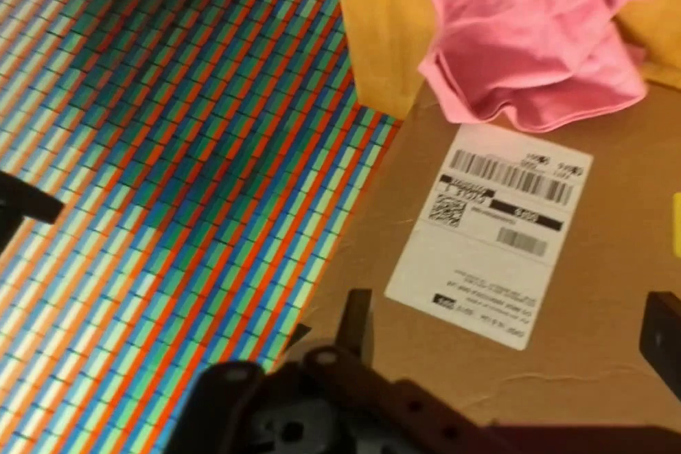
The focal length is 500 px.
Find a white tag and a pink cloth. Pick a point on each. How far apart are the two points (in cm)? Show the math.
White tag: pixel (487, 238), depth ≈ 35.4 cm
Pink cloth: pixel (530, 58), depth ≈ 38.3 cm
Offset in the image plane ≈ 14.2 cm
Depth offset = 38.3 - 35.4 = 2.9 cm
Total distance = √(offset in the image plane² + depth offset²) = √(14.2² + 2.9²) = 14.5 cm
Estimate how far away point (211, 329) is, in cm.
90.5
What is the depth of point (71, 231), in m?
0.971
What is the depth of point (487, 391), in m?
0.316
